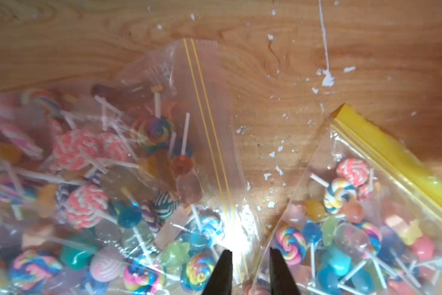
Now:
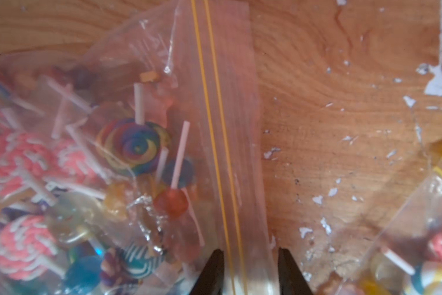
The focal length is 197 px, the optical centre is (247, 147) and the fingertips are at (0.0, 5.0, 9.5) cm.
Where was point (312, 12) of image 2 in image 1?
[255, 44]
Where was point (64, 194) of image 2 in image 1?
[111, 167]
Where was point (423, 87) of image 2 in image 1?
[321, 82]
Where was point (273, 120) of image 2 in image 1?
[240, 109]
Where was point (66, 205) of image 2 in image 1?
[113, 174]
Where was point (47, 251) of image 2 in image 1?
[101, 206]
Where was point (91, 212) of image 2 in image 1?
[130, 177]
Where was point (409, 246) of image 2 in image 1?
[327, 173]
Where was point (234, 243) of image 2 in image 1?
[224, 190]
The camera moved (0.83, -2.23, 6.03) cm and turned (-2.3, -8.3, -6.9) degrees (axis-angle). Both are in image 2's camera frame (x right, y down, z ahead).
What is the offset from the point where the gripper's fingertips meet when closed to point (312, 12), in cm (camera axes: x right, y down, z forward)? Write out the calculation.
In image 1: (255, 44)
Lens distortion: small, but non-square pixels can throw off triangulation
Estimated depth: about 9.4 cm
Right of the camera: about 3.1 cm
Down from the camera: about -6.0 cm
Offset = (right, down, depth) - fingertips = (3.1, -6.0, 9.4) - (0.0, 5.0, 9.5) = (3.1, -11.0, -0.1) cm
Is that point where the fingertips would close? no
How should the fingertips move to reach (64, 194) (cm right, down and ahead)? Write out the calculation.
In image 1: (111, 167)
Lens distortion: small
Corrected for the turn = (111, 167) rotated by (2.3, 8.3, 6.9) degrees = (149, 144)
Parallax in x = 149 - 64 = 85 px
Pixels from centre = 149 - 247 = -98 px
Depth = (focal length * move right - pixels from centre * move ahead) / parallax = (197 * 0.83 - (-98) * 6.03) / 85 = (163.51 - (-590.94)) / 85 = 754.45 / 85 = 8.9 cm
Right of the camera = (x - centre x) * depth / focal length = (64 - 247) * 8.9 / 197 = -8.3 cm
Down from the camera = (y - centre y) * depth / focal length = (194 - 147) * 8.9 / 197 = 2.1 cm
Offset = (right, down, depth) - fingertips = (-8.3, 2.1, 8.9) - (0.0, 5.0, 9.5) = (-8.3, -2.9, -0.6) cm
Is that point where the fingertips would close? no
